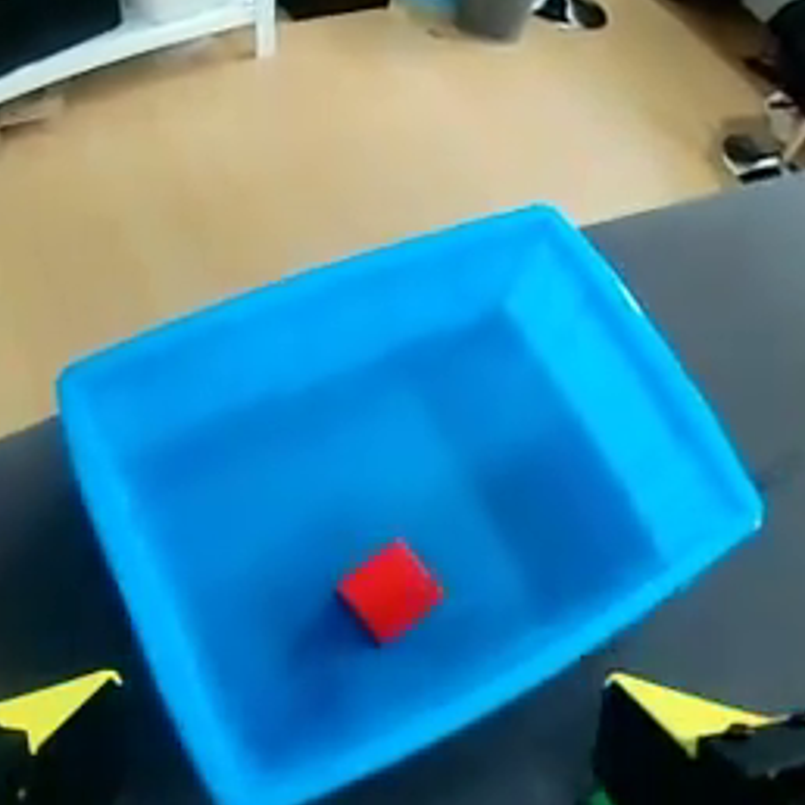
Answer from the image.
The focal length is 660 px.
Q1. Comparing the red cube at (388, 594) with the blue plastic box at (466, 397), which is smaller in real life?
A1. The red cube

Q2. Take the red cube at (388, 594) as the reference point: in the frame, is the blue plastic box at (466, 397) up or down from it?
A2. Up

